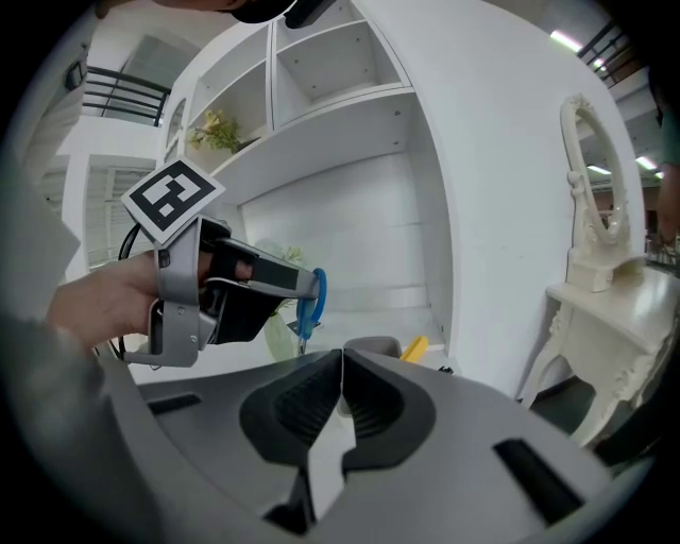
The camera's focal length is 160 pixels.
**Question:** How far is the spot at (389, 349) from where the picture was taken? (in inches) Round it. Just the number.
**Answer:** 10

**Question:** How far is the spot at (300, 208) from where the picture was taken? (in inches) Round it. Just the number.
**Answer:** 22

**Question:** How far is the spot at (333, 163) from where the picture was taken? (in inches) Round it. Just the number.
**Answer:** 18

**Question:** How far is the spot at (479, 356) from where the picture was taken? (in inches) Round it. Just the number.
**Answer:** 18

**Question:** How far is the spot at (216, 340) from where the picture was taken? (in inches) Round it. Just the number.
**Answer:** 5

**Question:** How far is the spot at (408, 284) from where the picture was taken? (in inches) Round it. Just the number.
**Answer:** 20

